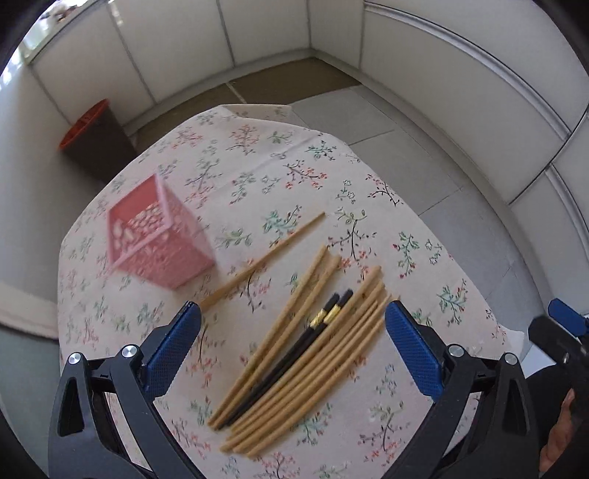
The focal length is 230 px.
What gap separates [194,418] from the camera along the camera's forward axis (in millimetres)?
173

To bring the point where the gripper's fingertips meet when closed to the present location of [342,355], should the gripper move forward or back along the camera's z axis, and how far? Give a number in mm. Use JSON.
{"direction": "forward", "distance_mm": 61}

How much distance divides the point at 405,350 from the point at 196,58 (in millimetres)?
1116

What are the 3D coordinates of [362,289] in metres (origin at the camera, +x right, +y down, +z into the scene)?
(0.067, 0.048, 0.216)

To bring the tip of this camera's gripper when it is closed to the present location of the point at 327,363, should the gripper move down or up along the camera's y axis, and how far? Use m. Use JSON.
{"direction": "down", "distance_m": 0.081}

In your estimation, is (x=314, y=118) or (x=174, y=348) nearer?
(x=174, y=348)

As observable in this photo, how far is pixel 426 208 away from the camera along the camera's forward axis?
538 mm

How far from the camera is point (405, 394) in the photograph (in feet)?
0.560

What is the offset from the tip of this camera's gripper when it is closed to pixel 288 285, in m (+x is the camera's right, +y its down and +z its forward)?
(-0.006, 0.010, 0.098)

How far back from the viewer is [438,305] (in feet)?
0.666

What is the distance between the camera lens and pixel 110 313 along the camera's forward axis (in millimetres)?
225

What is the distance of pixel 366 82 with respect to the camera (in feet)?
2.414

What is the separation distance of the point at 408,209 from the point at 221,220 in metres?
0.228

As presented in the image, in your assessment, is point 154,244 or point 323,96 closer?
point 154,244

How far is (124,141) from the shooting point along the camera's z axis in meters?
0.644

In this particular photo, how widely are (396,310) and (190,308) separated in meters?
0.097

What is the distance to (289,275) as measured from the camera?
0.762 feet

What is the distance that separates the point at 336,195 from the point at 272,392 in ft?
0.743

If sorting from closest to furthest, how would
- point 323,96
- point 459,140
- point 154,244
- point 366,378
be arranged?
point 154,244 → point 366,378 → point 459,140 → point 323,96

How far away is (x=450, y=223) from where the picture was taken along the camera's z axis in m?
0.514

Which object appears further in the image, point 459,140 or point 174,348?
point 459,140

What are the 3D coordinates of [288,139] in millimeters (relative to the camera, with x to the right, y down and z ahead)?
(-9, -149, 310)

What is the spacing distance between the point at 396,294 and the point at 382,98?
0.867 m

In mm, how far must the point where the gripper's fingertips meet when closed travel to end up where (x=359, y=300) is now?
109

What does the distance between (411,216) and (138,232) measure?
0.307 m

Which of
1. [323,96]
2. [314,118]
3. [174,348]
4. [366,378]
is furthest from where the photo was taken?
[323,96]

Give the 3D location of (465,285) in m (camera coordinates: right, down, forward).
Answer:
(0.196, 0.051, 0.204)
